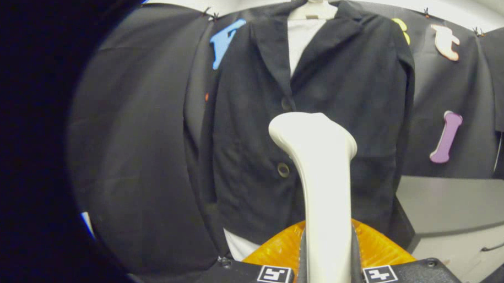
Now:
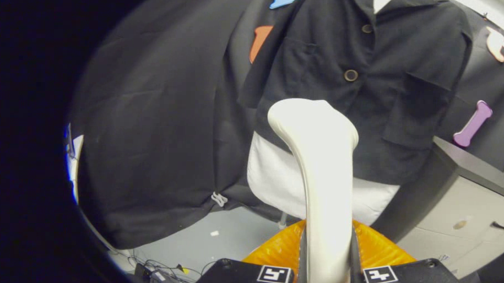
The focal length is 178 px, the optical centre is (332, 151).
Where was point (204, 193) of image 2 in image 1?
[209, 259]
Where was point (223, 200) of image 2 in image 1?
hidden
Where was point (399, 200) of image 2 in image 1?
hidden
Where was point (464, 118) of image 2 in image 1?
[435, 135]
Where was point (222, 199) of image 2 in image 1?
hidden
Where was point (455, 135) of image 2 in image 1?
[431, 156]
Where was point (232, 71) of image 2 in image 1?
[196, 146]
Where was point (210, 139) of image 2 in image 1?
[198, 212]
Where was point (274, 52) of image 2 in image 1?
[210, 148]
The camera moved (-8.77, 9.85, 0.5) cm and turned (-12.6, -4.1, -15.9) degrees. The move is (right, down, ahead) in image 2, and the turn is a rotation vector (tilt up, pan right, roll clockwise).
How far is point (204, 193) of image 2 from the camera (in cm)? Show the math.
In image 1: (209, 259)
Lens distortion: too large to triangulate
Depth by eye ~ 98.7 cm
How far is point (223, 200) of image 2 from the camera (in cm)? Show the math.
In image 1: hidden, so can't triangulate
Depth by eye ~ 112.6 cm
